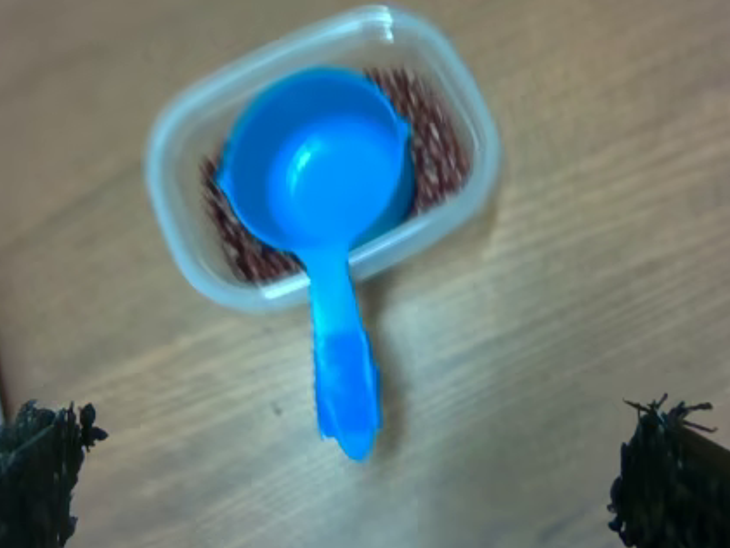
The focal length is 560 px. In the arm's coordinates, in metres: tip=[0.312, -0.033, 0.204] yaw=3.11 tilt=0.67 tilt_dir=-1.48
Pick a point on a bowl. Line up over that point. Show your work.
Bowl: pixel (380, 39)
Where the gripper would land: (399, 396)
Error right in the picture ≈ -0.006 m
Error up in the picture ≈ 0.175 m
Picture right, in the arm's axes = (cos(yaw), sin(yaw)) = (cos(3.11), sin(3.11)) = (-1.000, 0.032)
Picture up, in the arm's axes = (-sin(yaw), cos(yaw)) = (-0.032, -1.000)
Move = error right × picture right + error up × picture up = -0.006 × (-1.000, 0.032) + 0.175 × (-0.032, -1.000) = (0.000, -0.175) m
Goal = tip + move = (0.312, -0.033) + (0.000, -0.175) = (0.312, -0.208) m
Distance to move = √(0.000² + (-0.175)²) = 0.175 m
Lined up before moving (within 0.02 m)? 0.175 ≥ 0.02, so no
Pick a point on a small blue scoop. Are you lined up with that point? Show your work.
Small blue scoop: pixel (314, 179)
Where the gripper would land: (399, 396)
Error right in the picture ≈ -0.044 m
Error up in the picture ≈ 0.113 m
Picture right, in the arm's axes = (cos(yaw), sin(yaw)) = (cos(3.11), sin(3.11)) = (-1.000, 0.032)
Picture up, in the arm's axes = (-sin(yaw), cos(yaw)) = (-0.032, -1.000)
Move = error right × picture right + error up × picture up = -0.044 × (-1.000, 0.032) + 0.113 × (-0.032, -1.000) = (0.040, -0.114) m
Goal = tip + move = (0.312, -0.033) + (0.040, -0.114) = (0.352, -0.147) m
Distance to move = √(0.040² + (-0.114)²) = 0.121 m
Lined up (within 0.02 m)? 0.121 ≥ 0.02, so no
